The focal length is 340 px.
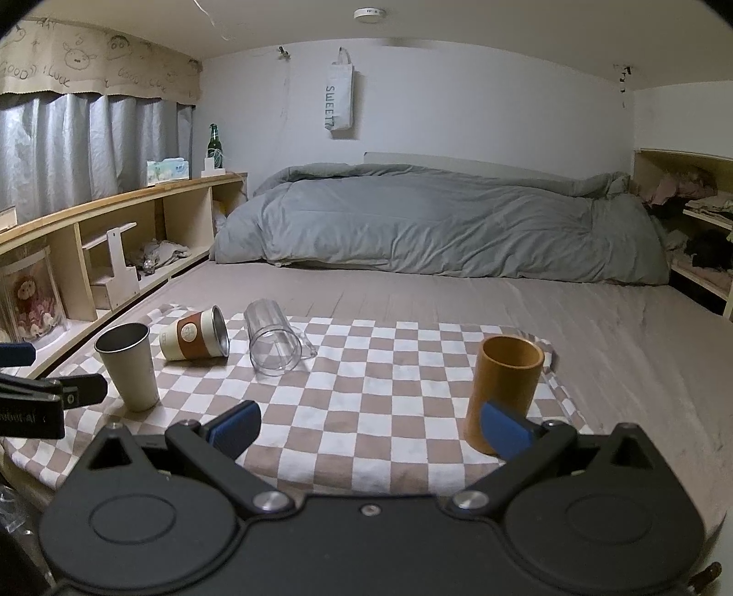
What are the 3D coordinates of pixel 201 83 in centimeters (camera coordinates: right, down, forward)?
(-87.6, -119.7, 127.1)

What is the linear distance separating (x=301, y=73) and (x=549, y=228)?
129.1 cm

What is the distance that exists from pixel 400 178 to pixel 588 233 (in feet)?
2.726

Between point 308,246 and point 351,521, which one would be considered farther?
point 308,246

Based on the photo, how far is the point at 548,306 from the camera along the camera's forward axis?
3.064 feet

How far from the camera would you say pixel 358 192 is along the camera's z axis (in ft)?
4.157

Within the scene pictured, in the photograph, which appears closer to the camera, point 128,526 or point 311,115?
point 128,526

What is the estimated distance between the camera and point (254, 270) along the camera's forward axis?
1.131m

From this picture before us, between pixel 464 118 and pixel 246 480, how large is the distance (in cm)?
162.5

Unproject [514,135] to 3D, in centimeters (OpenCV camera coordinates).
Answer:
(65.8, -84.9, 132.4)

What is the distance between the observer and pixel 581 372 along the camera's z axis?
621mm

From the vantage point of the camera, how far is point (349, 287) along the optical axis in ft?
3.455

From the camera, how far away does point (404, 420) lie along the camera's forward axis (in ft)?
1.341

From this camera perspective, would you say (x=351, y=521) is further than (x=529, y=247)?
No

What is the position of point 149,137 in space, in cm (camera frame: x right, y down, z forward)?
(-96.5, -77.8, 108.2)

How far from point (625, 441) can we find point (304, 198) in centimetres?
129.4

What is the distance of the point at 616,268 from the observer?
109.2 centimetres

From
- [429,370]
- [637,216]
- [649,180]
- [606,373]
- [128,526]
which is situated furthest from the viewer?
[649,180]

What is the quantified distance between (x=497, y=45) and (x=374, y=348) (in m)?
1.511

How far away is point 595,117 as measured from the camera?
1217 mm

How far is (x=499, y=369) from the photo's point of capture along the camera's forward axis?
310mm

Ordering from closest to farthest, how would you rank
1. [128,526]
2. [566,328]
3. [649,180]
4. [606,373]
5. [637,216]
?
[128,526], [606,373], [566,328], [637,216], [649,180]

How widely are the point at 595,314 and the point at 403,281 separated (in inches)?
24.76
